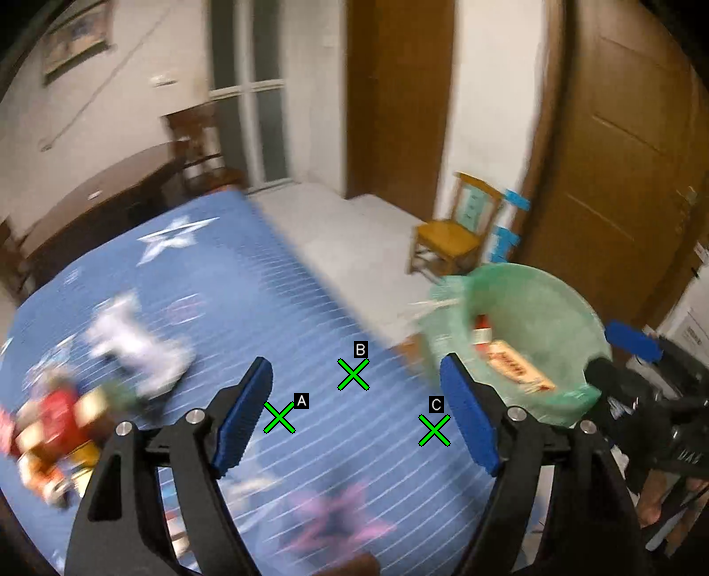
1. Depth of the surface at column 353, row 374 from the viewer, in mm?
Approximately 225 mm.
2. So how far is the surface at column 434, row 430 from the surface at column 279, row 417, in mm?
Approximately 124 mm.
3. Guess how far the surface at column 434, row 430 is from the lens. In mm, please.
Approximately 189 mm.
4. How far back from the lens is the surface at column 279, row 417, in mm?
Approximately 196 mm.
